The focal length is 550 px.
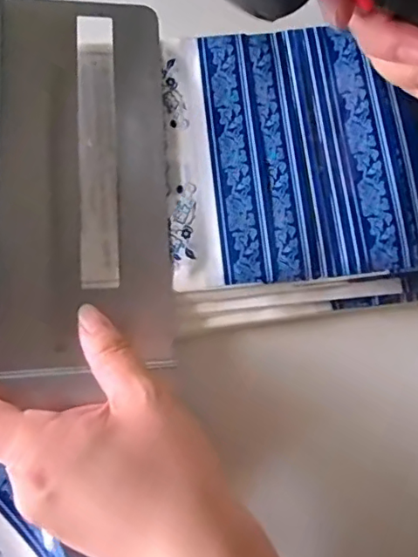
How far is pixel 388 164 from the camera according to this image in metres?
0.316

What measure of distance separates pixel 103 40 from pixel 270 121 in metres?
0.111

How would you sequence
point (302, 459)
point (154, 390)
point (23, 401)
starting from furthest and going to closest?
1. point (302, 459)
2. point (23, 401)
3. point (154, 390)

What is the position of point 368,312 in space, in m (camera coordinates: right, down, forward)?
(0.091, 0.017, 0.334)

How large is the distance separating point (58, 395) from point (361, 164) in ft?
0.691

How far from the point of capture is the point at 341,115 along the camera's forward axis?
0.320 meters

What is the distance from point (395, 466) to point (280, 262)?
5.06 inches

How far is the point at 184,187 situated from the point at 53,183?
77 mm

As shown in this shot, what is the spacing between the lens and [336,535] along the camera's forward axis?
1.054 ft

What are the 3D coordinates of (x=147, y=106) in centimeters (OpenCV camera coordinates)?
(-3.7, -10.2, 31.3)

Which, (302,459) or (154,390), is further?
(302,459)

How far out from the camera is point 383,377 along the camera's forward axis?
0.336m

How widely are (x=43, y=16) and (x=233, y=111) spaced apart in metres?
0.126

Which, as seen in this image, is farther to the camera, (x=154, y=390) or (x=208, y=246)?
(x=208, y=246)

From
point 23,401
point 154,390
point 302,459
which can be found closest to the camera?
point 154,390

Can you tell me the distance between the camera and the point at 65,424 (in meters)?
0.241

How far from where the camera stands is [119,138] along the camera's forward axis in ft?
1.021

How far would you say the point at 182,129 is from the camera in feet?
1.036

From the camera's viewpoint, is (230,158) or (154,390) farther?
(230,158)

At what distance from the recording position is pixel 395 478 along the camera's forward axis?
1.089 feet

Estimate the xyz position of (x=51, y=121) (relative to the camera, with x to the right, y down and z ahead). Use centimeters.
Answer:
(-9.3, -9.3, 31.0)

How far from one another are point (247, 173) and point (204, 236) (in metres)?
0.044

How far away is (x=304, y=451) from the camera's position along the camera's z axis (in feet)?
1.075
